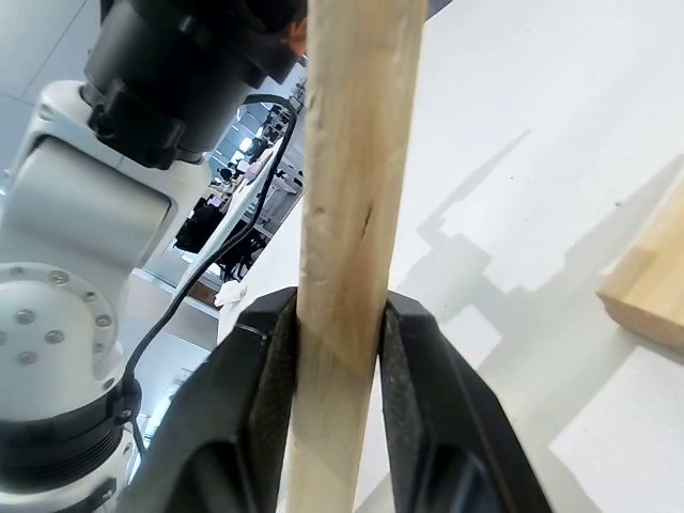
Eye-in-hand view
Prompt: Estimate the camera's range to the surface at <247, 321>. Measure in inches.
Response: 2.9

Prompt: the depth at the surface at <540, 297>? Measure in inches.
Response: 5.4

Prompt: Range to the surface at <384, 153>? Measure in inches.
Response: 2.9

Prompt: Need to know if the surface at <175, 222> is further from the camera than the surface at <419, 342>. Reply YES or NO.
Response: YES

